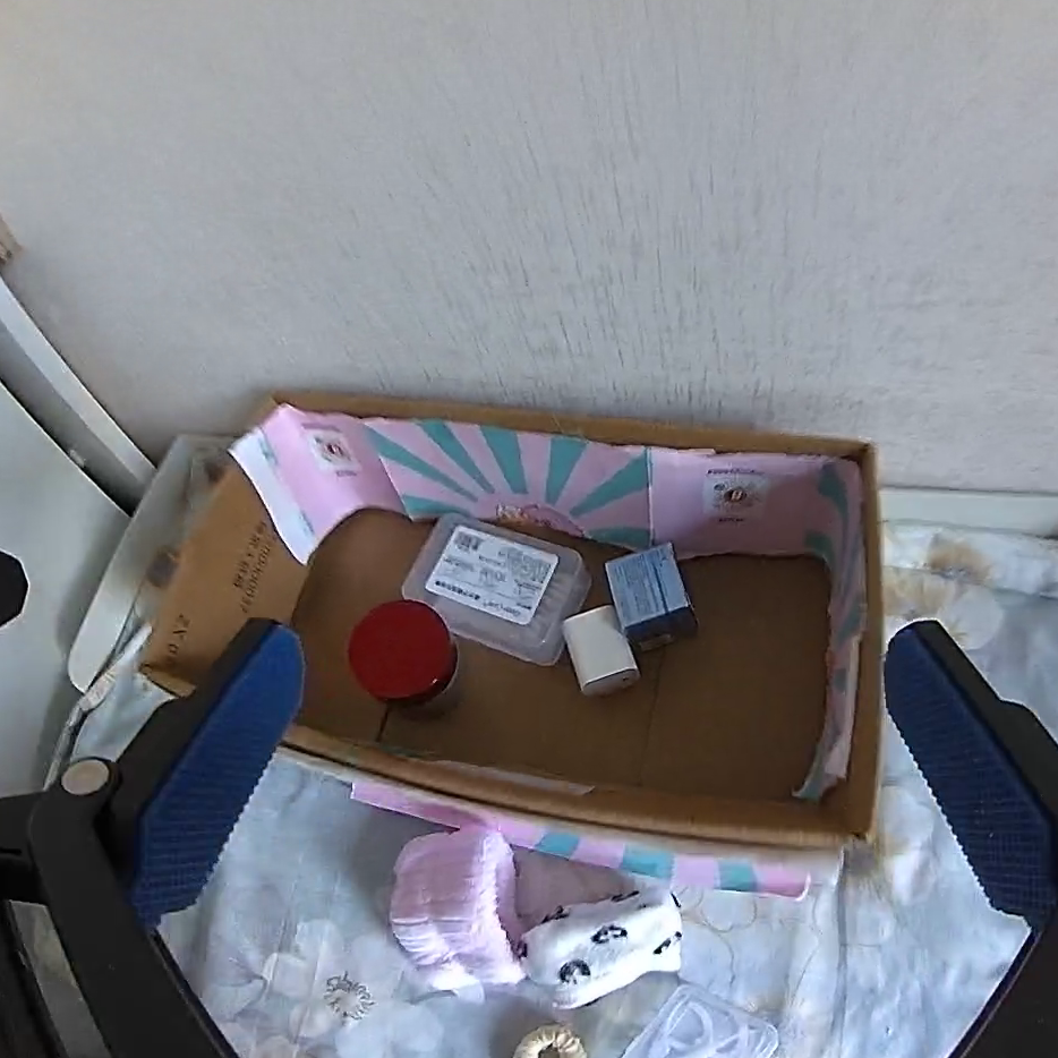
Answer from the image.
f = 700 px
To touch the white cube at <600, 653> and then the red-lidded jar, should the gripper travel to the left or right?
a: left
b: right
a
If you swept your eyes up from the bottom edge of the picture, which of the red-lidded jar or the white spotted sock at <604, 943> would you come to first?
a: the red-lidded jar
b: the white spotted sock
b
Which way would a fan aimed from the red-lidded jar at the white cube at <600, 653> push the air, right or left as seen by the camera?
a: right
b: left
a
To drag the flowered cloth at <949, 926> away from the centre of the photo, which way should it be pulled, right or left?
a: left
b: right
b
